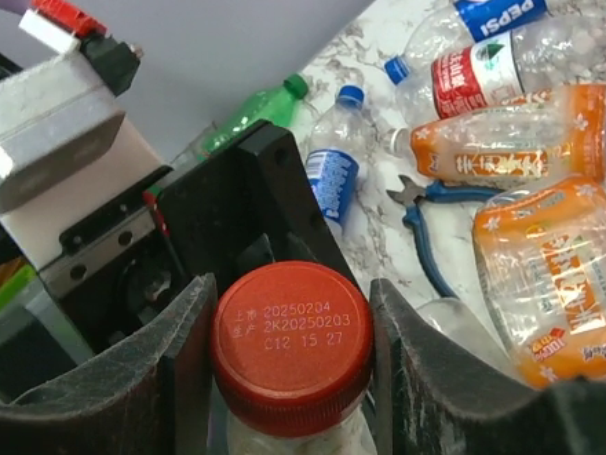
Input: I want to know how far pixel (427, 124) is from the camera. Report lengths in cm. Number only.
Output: 51.1
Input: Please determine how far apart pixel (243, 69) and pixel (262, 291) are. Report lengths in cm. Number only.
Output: 69.2
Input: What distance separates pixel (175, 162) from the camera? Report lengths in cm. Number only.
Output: 82.3
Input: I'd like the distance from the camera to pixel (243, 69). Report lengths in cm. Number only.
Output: 77.3
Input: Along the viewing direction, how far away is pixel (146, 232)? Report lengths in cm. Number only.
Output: 20.3
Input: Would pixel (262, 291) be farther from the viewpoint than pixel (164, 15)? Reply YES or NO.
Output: NO.
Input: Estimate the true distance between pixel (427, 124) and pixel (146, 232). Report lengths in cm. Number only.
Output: 36.9
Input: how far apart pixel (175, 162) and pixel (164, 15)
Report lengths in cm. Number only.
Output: 22.0
